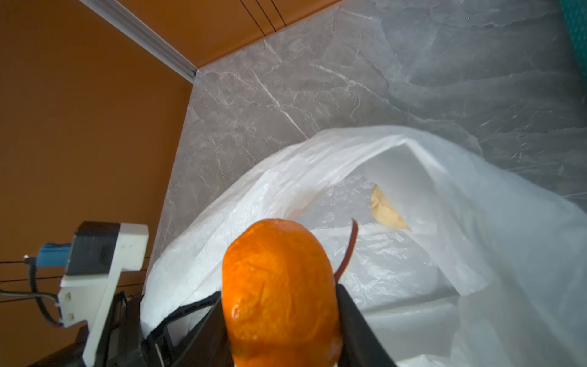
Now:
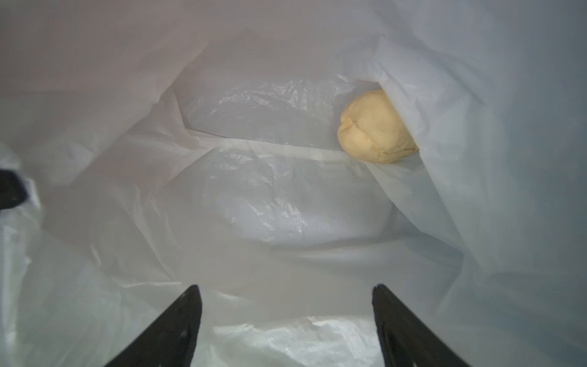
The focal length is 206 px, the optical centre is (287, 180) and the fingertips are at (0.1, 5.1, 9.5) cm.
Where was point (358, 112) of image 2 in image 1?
[380, 194]
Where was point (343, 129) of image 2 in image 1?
[374, 207]
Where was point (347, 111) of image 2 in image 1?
[373, 193]
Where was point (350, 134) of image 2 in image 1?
[379, 210]
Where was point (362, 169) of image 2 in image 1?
[402, 235]
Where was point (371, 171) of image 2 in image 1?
[410, 236]
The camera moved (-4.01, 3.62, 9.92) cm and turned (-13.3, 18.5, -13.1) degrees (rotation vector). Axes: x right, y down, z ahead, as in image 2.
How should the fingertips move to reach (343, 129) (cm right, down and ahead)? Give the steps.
Same point in image 1: (374, 207)
Lens distortion: small
Corrected for the turn = (374, 207) rotated by (13.3, -18.5, 13.1) degrees = (300, 169)
Shift in x = 300 - 343 = -43 px
Pixels from centre = 300 - 287 = 13 px
Depth = (focal length × move right - pixels from centre × move ahead) / shift = (206 × (-4.01) - 13 × 9.92) / (-43) = (-826.06 - 128.96) / (-43) = -955.02 / (-43) = 22.2 cm
Right of the camera ≈ 6.1 cm
Down from the camera ≈ -5.1 cm
Offset = (right, down, depth) - fingertips = (6.1, -5.1, 22.2) - (0.1, 5.1, 9.5) = (6.0, -10.2, 12.7) cm
Would the fingertips close on that exact spot? no
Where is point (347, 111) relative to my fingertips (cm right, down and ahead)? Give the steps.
Same point in image 1: (373, 193)
Lens distortion: small, but non-square pixels can throw off triangulation
Estimated depth ≈ 21.3 cm
Right of the camera ≈ 6.2 cm
Down from the camera ≈ -6.6 cm
Offset = (right, down, depth) - fingertips = (6.2, -6.6, 21.3) - (0.1, 5.1, 9.5) = (6.1, -11.7, 11.8) cm
Would the fingertips close on that exact spot? no
